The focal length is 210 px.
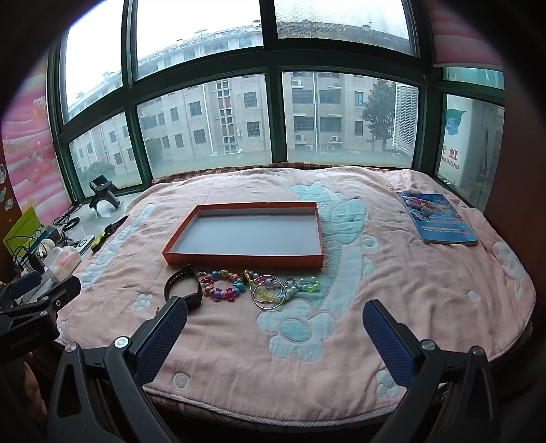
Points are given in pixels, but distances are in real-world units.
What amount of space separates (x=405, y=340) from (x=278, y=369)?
18.9cm

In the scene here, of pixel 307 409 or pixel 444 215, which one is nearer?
pixel 307 409

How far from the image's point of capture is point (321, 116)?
0.666 m

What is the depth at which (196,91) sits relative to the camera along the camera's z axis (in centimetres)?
61.7

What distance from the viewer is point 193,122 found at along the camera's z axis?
695mm

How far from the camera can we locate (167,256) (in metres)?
0.369

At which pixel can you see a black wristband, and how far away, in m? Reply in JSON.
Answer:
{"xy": [181, 283], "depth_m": 0.335}

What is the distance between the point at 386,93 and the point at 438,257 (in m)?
0.652

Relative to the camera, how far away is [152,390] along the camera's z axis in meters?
0.175

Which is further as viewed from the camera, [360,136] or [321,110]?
[360,136]

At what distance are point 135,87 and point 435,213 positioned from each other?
1.132 metres

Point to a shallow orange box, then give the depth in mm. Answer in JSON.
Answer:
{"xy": [239, 262], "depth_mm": 350}

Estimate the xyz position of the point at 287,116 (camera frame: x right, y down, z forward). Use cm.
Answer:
(4.9, -43.6, 67.4)

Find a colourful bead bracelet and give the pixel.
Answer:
[225,285]

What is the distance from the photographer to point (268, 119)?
68.8 centimetres

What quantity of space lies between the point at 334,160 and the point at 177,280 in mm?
702

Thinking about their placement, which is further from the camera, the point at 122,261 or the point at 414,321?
the point at 122,261

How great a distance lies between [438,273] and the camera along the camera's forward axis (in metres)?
0.286

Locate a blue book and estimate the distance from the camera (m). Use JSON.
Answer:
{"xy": [439, 218], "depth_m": 0.409}

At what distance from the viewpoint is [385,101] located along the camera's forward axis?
599mm

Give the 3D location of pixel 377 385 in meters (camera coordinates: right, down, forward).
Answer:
(0.114, 0.166, 0.166)
